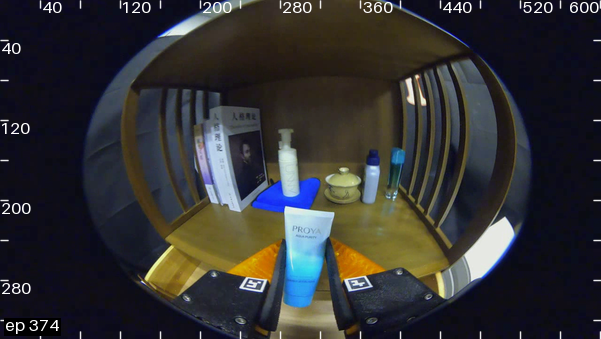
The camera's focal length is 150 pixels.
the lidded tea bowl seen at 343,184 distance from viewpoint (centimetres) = 32
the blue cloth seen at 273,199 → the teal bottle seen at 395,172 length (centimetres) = 30
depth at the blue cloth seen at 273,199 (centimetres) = 35
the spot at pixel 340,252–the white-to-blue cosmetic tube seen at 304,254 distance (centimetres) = 3
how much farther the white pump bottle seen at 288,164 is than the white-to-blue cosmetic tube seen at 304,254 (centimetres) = 23
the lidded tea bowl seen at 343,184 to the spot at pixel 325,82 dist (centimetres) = 32
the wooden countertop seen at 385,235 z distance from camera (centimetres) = 23
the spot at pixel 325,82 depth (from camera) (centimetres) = 34
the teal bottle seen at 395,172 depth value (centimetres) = 32
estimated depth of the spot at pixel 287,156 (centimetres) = 34
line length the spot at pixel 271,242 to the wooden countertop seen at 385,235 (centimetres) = 20
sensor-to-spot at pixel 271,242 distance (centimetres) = 24
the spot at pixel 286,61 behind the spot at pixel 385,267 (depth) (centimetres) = 7
